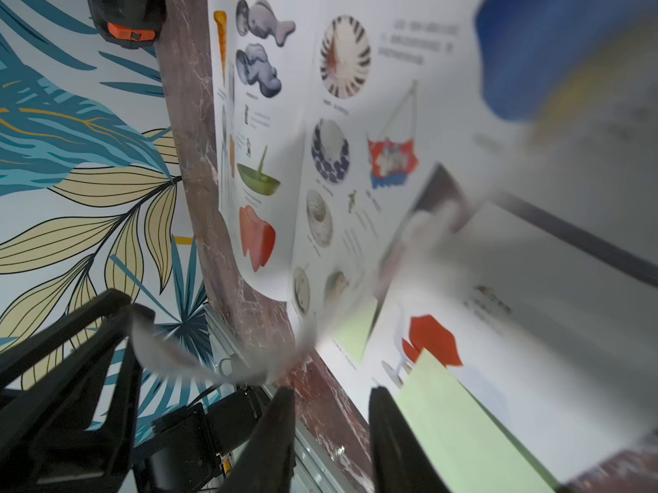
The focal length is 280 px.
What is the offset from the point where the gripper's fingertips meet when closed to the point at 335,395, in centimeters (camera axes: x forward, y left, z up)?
(13.1, -0.4, -6.4)

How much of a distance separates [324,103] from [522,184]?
10.8cm

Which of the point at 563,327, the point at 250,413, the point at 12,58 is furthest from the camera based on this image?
the point at 12,58

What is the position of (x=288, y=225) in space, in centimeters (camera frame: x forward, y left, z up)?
(21.6, 3.1, 1.6)

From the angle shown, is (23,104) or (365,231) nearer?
(365,231)

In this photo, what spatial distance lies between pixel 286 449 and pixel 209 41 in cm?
32.9

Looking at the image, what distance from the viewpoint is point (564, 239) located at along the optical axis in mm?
83

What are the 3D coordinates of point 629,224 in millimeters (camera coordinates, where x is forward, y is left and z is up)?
(71, -78, 5)

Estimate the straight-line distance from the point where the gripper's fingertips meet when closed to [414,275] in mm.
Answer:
65

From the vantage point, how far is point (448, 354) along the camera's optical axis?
12.6 cm

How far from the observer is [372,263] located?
0.153m

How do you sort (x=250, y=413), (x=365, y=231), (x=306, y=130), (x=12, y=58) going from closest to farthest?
1. (x=365, y=231)
2. (x=306, y=130)
3. (x=250, y=413)
4. (x=12, y=58)

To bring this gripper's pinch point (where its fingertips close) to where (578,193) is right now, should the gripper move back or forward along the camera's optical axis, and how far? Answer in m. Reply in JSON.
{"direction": "back", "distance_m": 0.018}

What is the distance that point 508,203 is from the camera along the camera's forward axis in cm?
9.2

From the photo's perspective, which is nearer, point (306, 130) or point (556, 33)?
point (556, 33)

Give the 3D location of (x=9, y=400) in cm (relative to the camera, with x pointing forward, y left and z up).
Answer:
(13.4, 15.3, -6.9)

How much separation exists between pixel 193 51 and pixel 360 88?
0.291 m

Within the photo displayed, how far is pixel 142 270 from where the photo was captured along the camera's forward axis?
56.5 centimetres

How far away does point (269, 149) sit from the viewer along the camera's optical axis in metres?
0.190

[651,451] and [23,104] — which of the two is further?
[23,104]

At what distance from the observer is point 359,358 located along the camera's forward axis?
18.4 cm

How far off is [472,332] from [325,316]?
0.375ft

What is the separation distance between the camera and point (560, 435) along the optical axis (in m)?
0.097

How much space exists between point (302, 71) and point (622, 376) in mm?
184

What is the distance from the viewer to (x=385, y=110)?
0.122 m

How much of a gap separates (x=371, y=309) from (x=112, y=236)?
57.2cm

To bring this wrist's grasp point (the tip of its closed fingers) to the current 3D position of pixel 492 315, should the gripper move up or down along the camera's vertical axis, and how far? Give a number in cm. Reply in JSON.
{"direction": "up", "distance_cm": 2.5}
